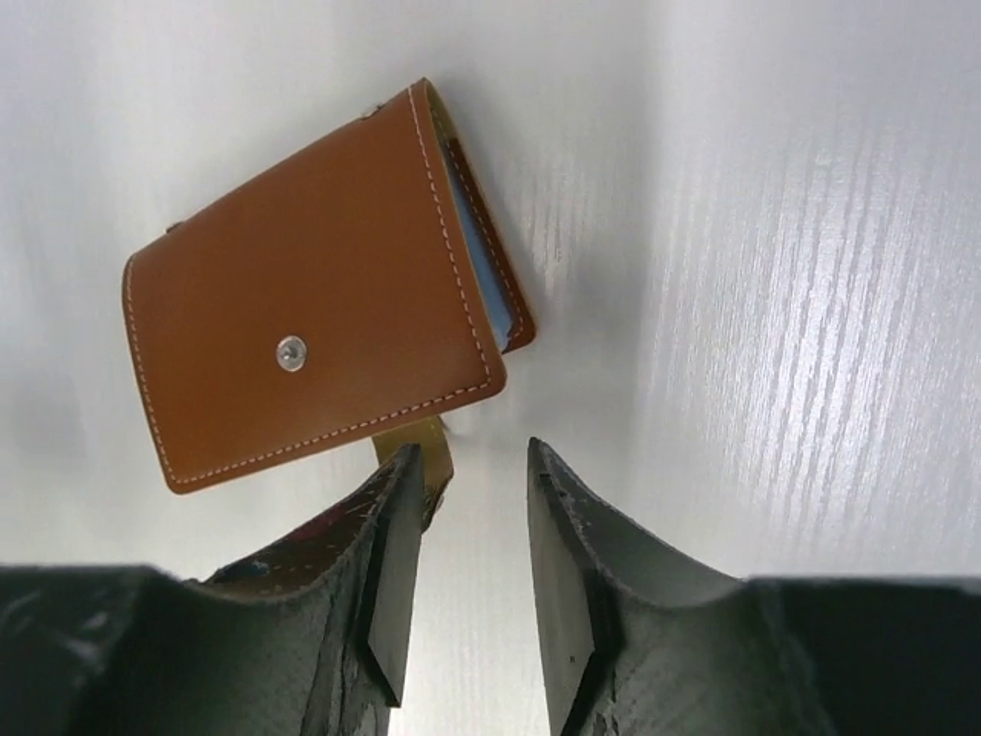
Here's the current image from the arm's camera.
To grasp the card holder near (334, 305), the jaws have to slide left.
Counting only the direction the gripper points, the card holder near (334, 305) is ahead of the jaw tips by 30 millimetres.
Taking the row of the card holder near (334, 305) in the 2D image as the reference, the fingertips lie below it.
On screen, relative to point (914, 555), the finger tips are higher.
